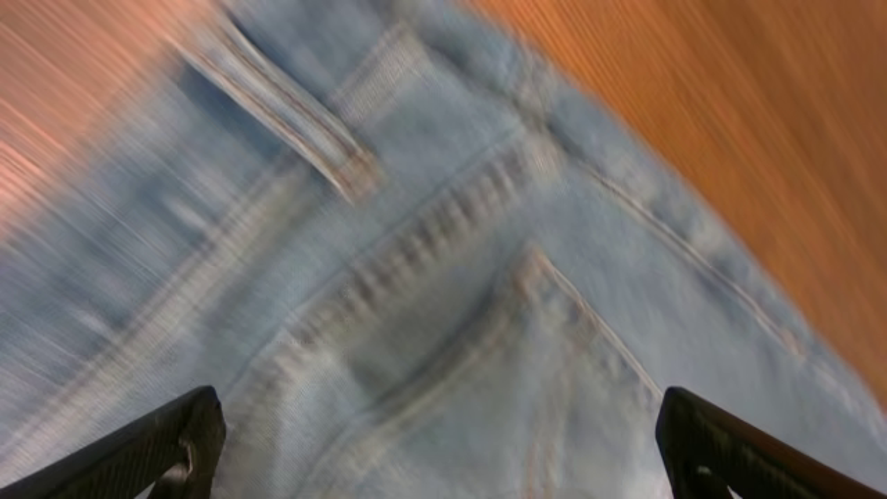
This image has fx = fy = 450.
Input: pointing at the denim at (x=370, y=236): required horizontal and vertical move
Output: Left 25 mm, then up 8 mm
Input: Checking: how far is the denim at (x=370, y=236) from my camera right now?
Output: About 155 mm
